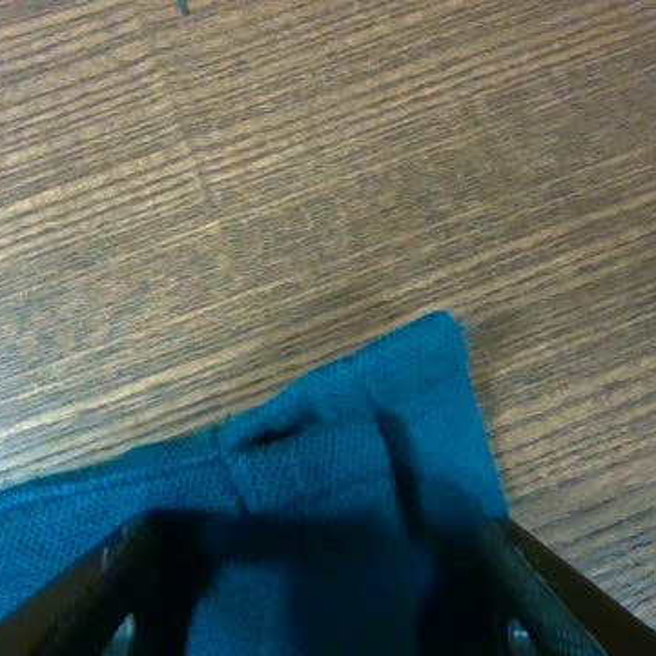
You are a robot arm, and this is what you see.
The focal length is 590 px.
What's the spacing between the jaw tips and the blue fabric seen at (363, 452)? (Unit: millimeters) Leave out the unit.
17
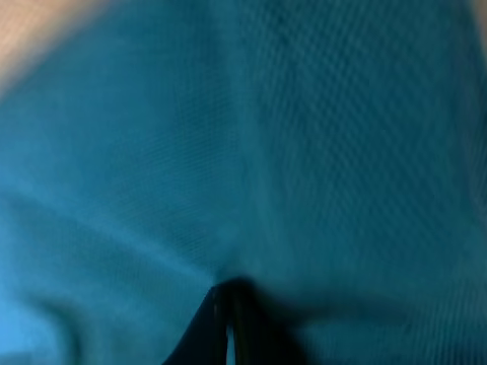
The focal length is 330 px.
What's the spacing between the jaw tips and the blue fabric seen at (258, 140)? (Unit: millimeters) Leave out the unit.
47
